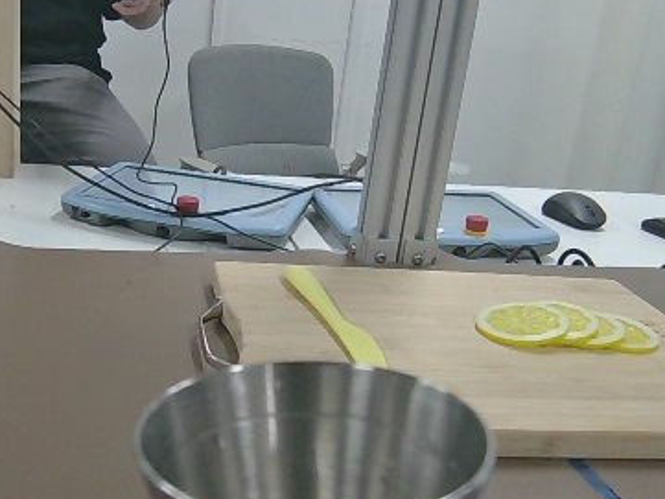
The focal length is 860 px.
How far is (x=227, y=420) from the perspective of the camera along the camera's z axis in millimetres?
137

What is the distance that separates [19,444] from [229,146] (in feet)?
5.804

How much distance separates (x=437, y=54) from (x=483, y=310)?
20.0 cm

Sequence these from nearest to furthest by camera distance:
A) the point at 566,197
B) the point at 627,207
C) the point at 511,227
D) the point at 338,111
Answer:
the point at 511,227 → the point at 566,197 → the point at 627,207 → the point at 338,111

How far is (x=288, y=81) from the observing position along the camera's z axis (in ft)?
7.215

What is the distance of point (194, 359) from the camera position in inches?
20.41

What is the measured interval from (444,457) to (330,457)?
0.020 m

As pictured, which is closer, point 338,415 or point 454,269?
point 338,415

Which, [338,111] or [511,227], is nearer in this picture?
[511,227]

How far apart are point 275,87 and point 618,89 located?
124.7cm

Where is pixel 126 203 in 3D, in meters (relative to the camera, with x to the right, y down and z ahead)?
(-0.258, -0.058, 1.054)

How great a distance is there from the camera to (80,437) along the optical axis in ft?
1.381

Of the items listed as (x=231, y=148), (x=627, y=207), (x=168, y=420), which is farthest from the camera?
(x=231, y=148)

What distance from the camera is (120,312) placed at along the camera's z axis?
22.47 inches

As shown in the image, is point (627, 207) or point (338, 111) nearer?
point (627, 207)

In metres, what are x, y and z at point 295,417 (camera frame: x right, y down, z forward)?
(-0.006, 0.028, 0.142)

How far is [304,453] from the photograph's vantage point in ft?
0.469

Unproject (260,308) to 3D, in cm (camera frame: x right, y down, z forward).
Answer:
(-4.7, 3.9, 56.1)

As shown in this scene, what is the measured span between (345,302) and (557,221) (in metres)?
0.842

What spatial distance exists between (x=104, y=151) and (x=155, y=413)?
1.328 m

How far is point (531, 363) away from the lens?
0.536m

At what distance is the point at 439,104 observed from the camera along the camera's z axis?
2.235 ft

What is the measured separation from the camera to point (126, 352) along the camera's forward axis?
516mm
